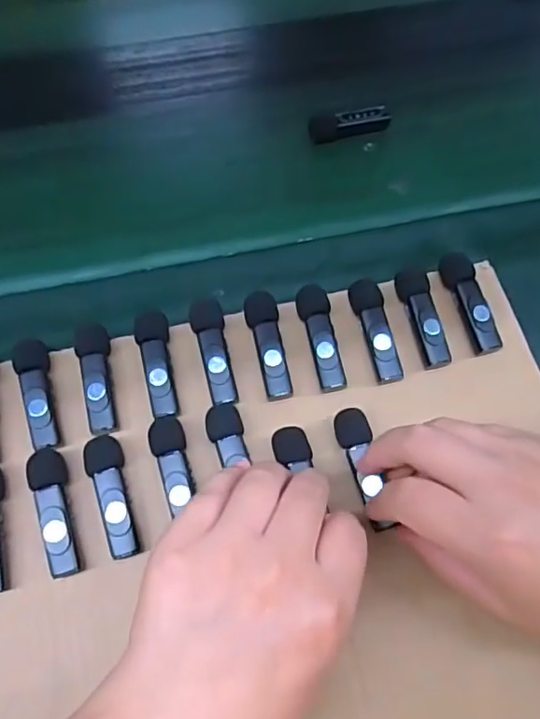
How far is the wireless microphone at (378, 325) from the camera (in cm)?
32.4
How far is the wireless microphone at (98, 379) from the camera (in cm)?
31.2
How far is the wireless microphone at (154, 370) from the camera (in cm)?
31.6
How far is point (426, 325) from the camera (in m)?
0.32
